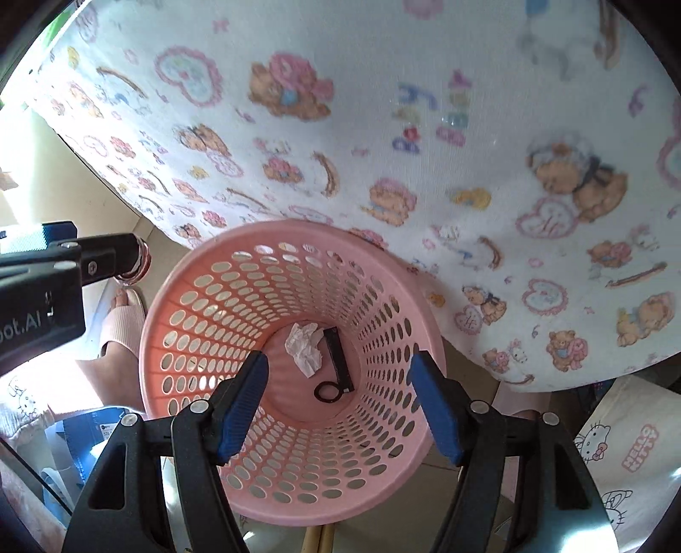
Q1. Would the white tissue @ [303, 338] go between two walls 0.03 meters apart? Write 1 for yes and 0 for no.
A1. 0

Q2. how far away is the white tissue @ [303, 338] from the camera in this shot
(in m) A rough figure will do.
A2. 0.37 meters

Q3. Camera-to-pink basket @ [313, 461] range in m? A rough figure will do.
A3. 0.23 meters

